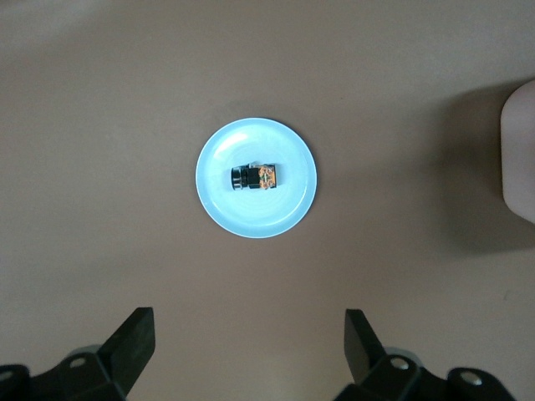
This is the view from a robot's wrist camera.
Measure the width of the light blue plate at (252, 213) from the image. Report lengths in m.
0.184 m.
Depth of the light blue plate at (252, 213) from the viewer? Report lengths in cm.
51.6 cm.
